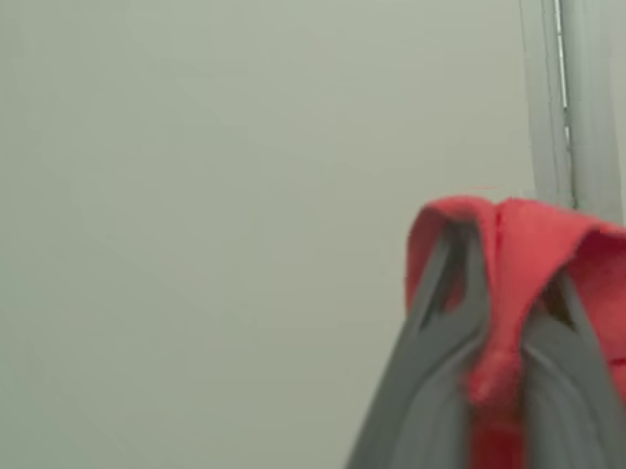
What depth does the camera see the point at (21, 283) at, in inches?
Maybe 21.1 in.
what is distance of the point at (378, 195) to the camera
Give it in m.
0.522 m from the camera.
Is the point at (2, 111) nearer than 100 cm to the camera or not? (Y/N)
Y
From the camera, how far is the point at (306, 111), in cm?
Roughly 52.9 cm from the viewpoint.
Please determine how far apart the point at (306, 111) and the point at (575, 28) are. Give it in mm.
It's about 234 mm.
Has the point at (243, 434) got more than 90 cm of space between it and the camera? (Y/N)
N
